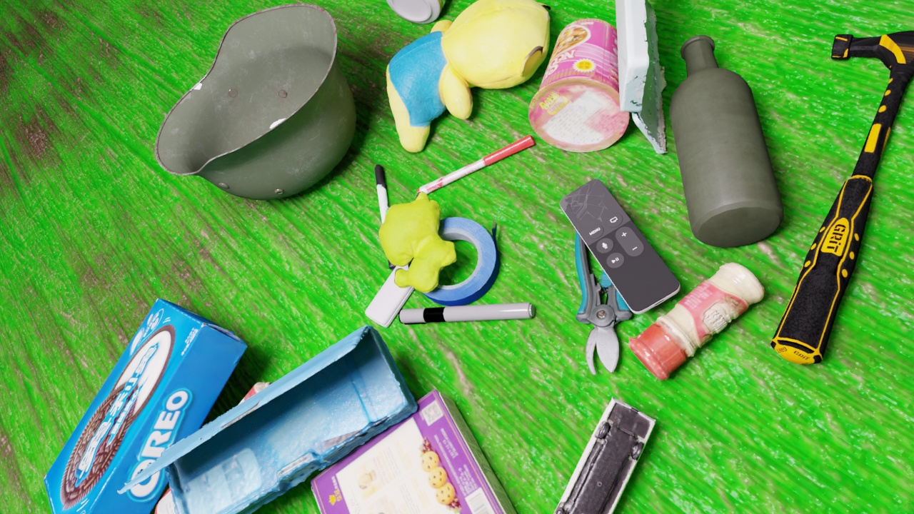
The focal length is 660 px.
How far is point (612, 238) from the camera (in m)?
0.58
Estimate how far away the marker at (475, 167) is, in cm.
72.2
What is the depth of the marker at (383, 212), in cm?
74.8
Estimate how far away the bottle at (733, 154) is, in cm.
57.9
